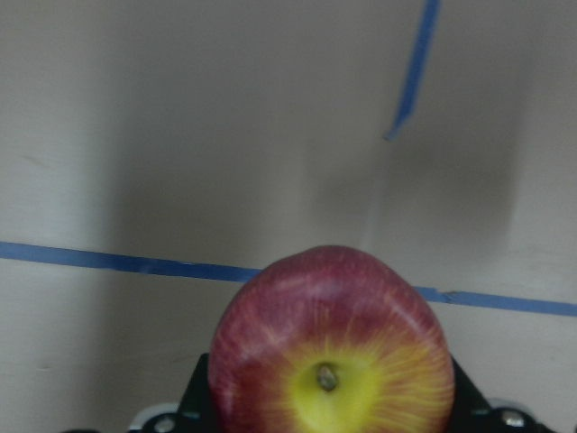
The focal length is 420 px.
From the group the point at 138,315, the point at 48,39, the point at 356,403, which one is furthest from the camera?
the point at 138,315

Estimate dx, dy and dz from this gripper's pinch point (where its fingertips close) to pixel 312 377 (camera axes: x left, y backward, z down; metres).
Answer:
(0.006, 0.036, -0.010)

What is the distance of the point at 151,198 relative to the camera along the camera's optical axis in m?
0.252

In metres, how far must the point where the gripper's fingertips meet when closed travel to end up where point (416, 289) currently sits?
0.148

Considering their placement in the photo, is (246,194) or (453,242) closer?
(246,194)

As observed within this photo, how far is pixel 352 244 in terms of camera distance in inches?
10.80

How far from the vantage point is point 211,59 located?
0.787 feet

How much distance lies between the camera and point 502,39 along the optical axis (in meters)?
0.259

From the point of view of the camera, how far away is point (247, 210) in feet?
0.856

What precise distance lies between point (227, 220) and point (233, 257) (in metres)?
0.024

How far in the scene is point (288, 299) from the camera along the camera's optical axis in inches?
4.84

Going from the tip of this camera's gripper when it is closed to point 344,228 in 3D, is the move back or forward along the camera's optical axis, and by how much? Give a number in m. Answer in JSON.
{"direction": "forward", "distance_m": 0.111}

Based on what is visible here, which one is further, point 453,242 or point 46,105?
point 453,242

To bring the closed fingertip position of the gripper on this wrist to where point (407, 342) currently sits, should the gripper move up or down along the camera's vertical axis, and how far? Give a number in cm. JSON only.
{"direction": "up", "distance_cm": 2.1}

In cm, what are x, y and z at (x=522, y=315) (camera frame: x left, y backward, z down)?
(-16.9, -30.4, 7.1)

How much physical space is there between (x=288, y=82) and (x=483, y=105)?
0.415 ft

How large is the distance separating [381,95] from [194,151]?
119mm

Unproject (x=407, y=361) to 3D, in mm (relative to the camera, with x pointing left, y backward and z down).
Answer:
(-34, -122, 42)

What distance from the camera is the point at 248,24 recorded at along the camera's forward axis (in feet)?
0.782

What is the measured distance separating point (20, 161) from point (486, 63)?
28.5cm

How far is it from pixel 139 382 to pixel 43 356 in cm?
6.1

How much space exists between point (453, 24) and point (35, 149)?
25.6cm

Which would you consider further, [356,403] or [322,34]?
[322,34]

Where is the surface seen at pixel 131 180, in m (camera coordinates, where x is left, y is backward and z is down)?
(0.095, -0.248, -0.022)

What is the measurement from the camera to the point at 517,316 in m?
0.304

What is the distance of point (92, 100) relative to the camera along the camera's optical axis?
0.774 ft

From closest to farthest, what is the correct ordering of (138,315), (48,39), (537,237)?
(48,39) < (138,315) < (537,237)
